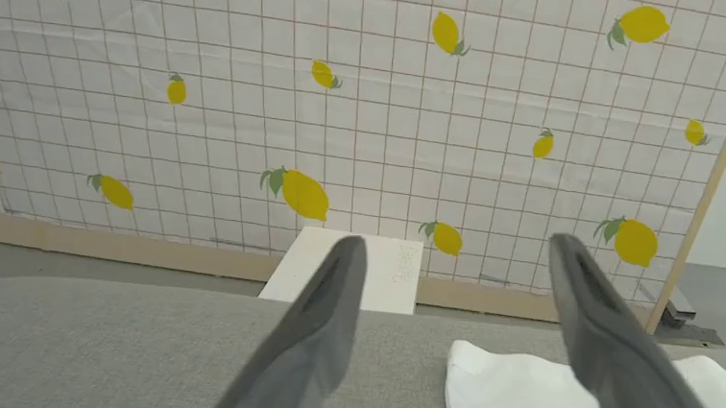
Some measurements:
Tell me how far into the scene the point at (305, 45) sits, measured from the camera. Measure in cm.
Approximately 75.3cm.
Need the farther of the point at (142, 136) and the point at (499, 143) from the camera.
The point at (142, 136).
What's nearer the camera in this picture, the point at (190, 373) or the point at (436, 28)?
The point at (190, 373).
